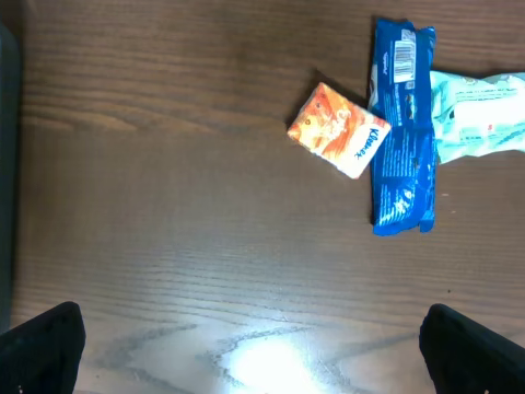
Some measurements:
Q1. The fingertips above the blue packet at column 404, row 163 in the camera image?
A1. no

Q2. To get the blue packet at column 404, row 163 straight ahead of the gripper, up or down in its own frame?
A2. down

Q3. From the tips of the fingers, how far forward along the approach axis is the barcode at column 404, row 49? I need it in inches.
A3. about 9.8 inches

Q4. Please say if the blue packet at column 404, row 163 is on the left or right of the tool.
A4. right

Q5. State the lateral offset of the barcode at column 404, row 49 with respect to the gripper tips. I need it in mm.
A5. right by 129 millimetres

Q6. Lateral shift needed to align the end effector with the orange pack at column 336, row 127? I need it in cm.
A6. right by 7.2 centimetres

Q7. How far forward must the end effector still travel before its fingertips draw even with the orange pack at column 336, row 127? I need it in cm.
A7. about 22.3 centimetres

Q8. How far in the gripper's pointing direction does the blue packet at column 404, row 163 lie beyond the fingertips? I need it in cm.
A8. about 20.9 centimetres

